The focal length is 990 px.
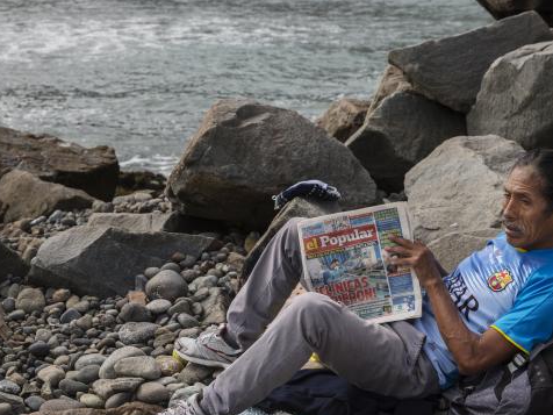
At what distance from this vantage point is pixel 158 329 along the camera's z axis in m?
6.11

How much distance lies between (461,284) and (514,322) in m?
0.51

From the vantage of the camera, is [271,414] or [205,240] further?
[205,240]

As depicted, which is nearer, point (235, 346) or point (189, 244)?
point (235, 346)

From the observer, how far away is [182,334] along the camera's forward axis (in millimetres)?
5975

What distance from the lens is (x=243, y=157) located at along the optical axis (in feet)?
24.3

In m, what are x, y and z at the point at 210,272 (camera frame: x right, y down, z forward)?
(-0.47, 0.46, 7.05)

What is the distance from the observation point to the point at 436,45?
9126mm

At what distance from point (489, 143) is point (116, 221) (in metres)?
3.14

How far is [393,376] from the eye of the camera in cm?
454

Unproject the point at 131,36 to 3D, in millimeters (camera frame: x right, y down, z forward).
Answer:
(-3797, -4482, 25985)

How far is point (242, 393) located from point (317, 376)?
0.57 metres

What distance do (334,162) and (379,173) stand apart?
5.13 feet

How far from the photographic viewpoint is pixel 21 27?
91.6 ft

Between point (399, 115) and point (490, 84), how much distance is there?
3.32 ft

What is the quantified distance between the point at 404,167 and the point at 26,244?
3448 mm

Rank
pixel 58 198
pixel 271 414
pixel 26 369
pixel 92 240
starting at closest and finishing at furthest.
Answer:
pixel 271 414, pixel 26 369, pixel 92 240, pixel 58 198

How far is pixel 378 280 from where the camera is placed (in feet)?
16.1

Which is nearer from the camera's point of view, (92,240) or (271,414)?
(271,414)

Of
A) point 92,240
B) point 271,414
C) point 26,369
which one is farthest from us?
point 92,240

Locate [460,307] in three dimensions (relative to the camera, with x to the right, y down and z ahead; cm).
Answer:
(87, 47, 471)

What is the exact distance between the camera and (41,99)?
1862cm

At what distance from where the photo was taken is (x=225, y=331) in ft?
17.5
